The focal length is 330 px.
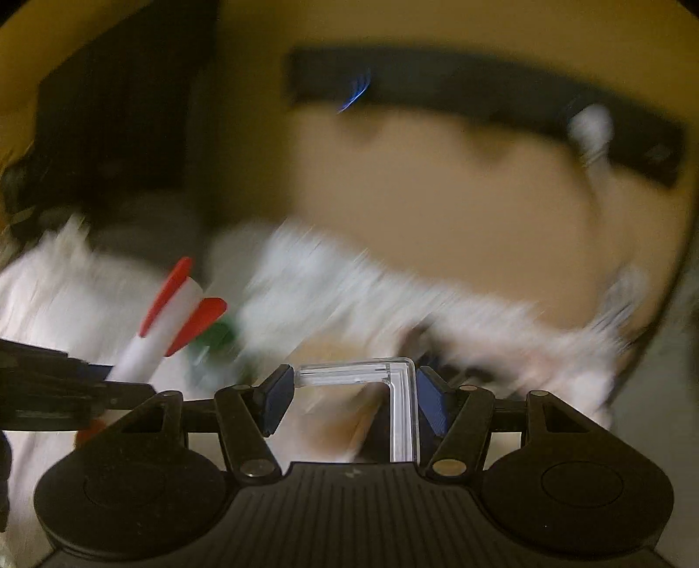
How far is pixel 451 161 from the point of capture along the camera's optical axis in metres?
0.341

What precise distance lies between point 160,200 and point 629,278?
574 mm

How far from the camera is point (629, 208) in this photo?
0.893ft

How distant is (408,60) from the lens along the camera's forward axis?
283mm

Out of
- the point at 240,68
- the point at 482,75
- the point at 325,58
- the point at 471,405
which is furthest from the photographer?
the point at 240,68

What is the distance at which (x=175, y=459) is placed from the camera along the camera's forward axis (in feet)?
0.178

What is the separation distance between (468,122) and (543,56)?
123 mm

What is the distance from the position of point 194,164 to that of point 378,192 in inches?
8.81

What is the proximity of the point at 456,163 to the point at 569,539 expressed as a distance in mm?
372

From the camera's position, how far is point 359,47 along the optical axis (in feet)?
0.954

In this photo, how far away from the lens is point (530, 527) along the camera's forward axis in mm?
40

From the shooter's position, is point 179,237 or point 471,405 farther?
point 179,237

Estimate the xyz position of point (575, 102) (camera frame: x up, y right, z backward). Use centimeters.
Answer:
(20.8, 22.8, -23.7)

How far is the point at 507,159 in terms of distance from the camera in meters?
0.314

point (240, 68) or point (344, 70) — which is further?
point (240, 68)

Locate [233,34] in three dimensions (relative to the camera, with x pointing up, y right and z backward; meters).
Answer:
(0.390, -0.179, -0.332)

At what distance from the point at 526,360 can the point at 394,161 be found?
281 millimetres

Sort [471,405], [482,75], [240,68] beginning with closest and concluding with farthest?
[471,405]
[482,75]
[240,68]

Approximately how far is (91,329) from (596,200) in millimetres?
671

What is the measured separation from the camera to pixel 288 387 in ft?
0.385

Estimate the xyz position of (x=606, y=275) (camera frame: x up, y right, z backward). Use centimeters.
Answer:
(3.4, 31.2, -32.1)

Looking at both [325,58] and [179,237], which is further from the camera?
[179,237]

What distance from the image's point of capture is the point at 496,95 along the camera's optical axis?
26.8cm
